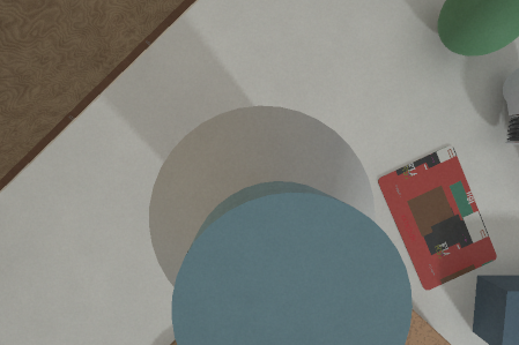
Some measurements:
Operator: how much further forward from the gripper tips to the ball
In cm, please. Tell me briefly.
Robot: About 2.6 centimeters, forward only.
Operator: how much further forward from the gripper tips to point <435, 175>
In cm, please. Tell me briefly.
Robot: About 6.1 centimeters, forward only.
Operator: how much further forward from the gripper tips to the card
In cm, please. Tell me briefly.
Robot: About 6.0 centimeters, forward only.
